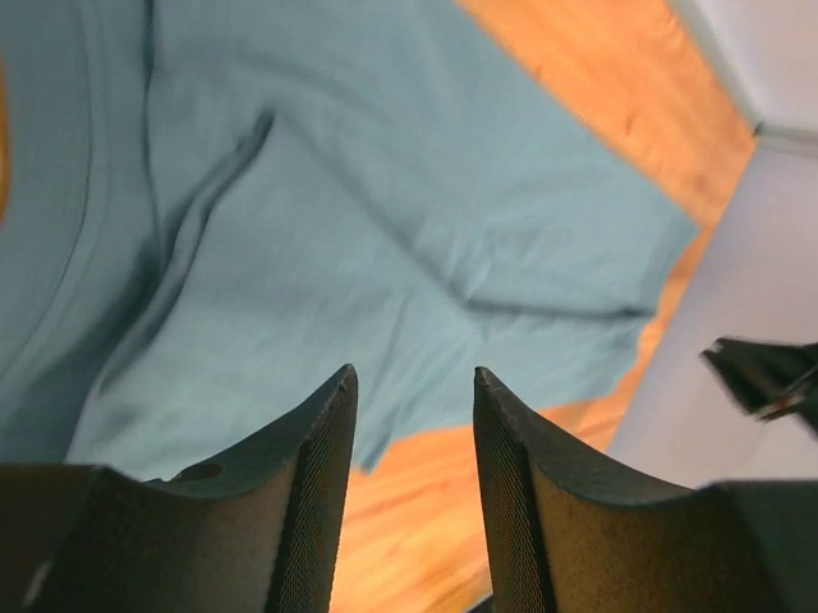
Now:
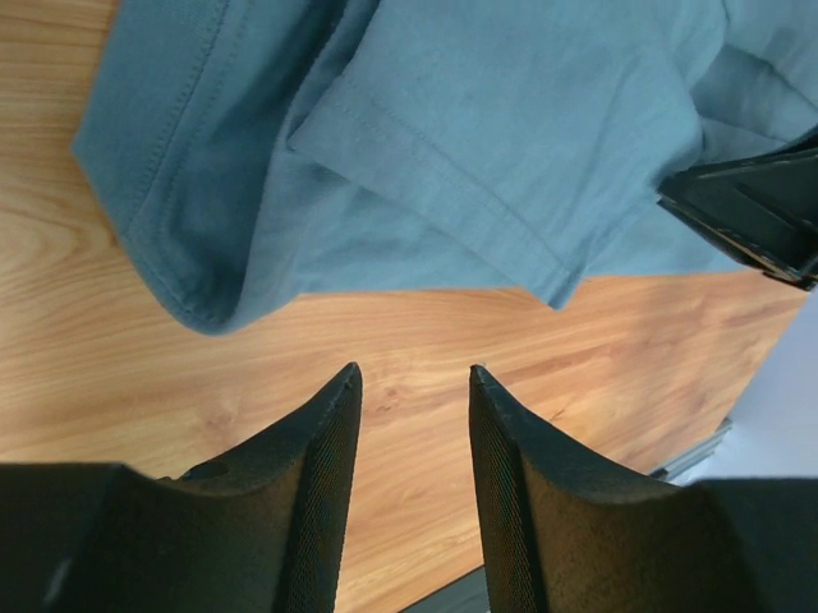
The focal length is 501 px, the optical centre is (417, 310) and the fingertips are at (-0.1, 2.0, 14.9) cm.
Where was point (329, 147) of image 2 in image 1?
[137, 391]
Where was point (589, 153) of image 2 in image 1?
[382, 356]
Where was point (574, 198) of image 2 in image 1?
[373, 389]
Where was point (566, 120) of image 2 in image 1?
[357, 337]
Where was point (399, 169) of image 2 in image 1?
[201, 398]
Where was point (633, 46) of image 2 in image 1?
[408, 284]
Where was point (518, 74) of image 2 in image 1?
[306, 318]
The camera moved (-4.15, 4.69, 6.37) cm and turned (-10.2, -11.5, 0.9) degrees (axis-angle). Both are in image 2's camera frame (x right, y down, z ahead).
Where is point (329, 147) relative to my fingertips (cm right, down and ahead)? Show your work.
In image 1: (137, 391)
Lens distortion: small
Corrected for the turn = (137, 391) rotated by (10.2, 11.5, -0.9) degrees = (260, 301)
Shift in y = 301 − 147 = 154 px
Pixels from centre = 301 − 310 = -9 px
Depth = (focal length × move down − pixels from centre × move ahead) ÷ shift = (501 × 4.69 − (-9) × 6.37) ÷ 154 = (2349.69 − (-57.33)) ÷ 154 = 2407.02 ÷ 154 = 15.6 cm
Right of the camera = (x − centre x) × depth ÷ focal length = (329 − 417) × 15.6 ÷ 501 = -2.7 cm
Down from the camera = (y − centre y) × depth ÷ focal length = (147 − 310) × 15.6 ÷ 501 = -5.1 cm
Offset = (right, down, depth) − fingertips = (-2.7, -5.1, 15.6) − (-0.1, 2.0, 14.9) = (-2.6, -7.1, 0.7) cm
Would the fingertips close on that exact spot? no
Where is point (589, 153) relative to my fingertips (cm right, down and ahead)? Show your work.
In image 1: (382, 356)
Lens distortion: small
Corrected for the turn = (382, 356) rotated by (10.2, 11.5, -0.9) degrees = (483, 266)
Shift in y = 266 − 153 = 113 px
Pixels from centre = 266 − 310 = -44 px
Depth = (focal length × move down − pixels from centre × move ahead) ÷ shift = (501 × 4.69 − (-44) × 6.37) ÷ 113 = (2349.69 − (-280.28)) ÷ 113 = 2629.97 ÷ 113 = 23.3 cm
Right of the camera = (x − centre x) × depth ÷ focal length = (589 − 417) × 23.3 ÷ 501 = 8.0 cm
Down from the camera = (y − centre y) × depth ÷ focal length = (153 − 310) × 23.3 ÷ 501 = -7.3 cm
Offset = (right, down, depth) − fingertips = (8.0, -7.3, 23.3) − (-0.1, 2.0, 14.9) = (8.1, -9.3, 8.4) cm
Would the fingertips close on that exact spot? no
